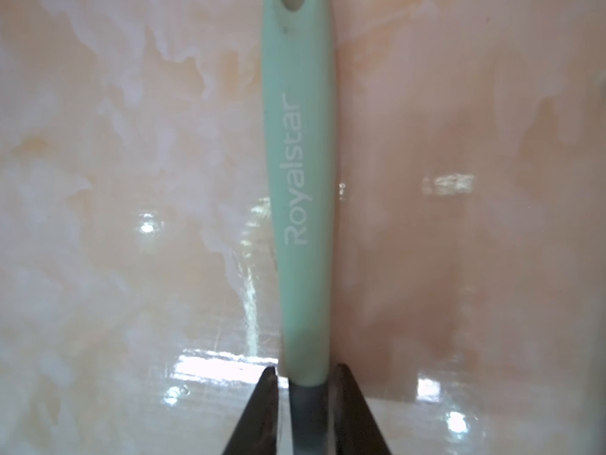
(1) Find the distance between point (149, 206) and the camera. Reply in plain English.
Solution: Point (149, 206) lies at roughly 3.8 inches from the camera.
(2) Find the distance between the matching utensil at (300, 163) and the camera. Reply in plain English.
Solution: The matching utensil at (300, 163) lies at roughly 3.0 inches from the camera.
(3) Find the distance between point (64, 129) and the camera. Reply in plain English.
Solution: Point (64, 129) lies at roughly 3.9 inches from the camera.
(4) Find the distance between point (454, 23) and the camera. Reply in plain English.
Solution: Point (454, 23) lies at roughly 2.7 inches from the camera.
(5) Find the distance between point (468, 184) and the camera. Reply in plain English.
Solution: Point (468, 184) lies at roughly 3.0 inches from the camera.
